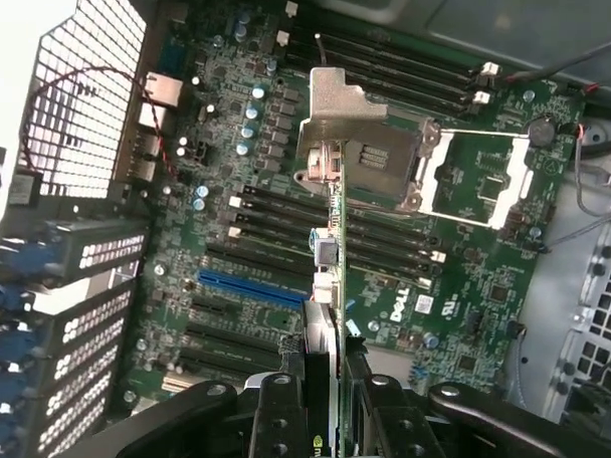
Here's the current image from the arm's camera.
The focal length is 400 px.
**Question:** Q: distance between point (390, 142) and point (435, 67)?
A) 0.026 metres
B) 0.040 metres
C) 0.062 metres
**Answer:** C

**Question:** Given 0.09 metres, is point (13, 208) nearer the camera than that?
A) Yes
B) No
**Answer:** B

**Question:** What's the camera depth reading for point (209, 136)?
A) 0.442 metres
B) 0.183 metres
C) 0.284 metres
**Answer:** C

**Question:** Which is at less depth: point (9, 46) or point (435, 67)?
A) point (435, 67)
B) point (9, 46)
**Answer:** B

